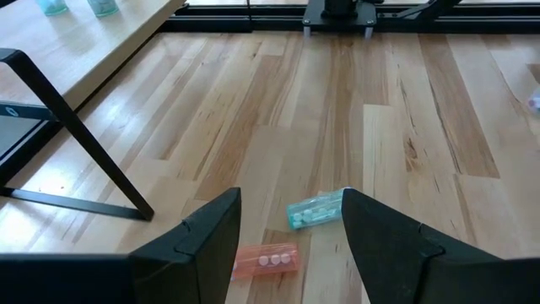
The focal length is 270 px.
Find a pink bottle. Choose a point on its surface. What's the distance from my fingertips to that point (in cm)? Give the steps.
Where the fingertips would meet: pixel (297, 202), depth: about 11.0 cm
Pink bottle: pixel (265, 258), depth: about 23.1 cm
Forward = object depth - fingertip depth = 23.1 - 11.0 = 12.1 cm
Right of the fingertips: about -1.6 cm
Down from the fingertips: about 6.9 cm
Straight-line distance = sqrt(forward^2 + right^2 + down^2) = sqrt(12.1^2 + (-1.6)^2 + 6.9^2) = 14.0 cm
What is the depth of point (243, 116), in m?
0.36
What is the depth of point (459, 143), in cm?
29.8
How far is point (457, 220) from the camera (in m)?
0.24
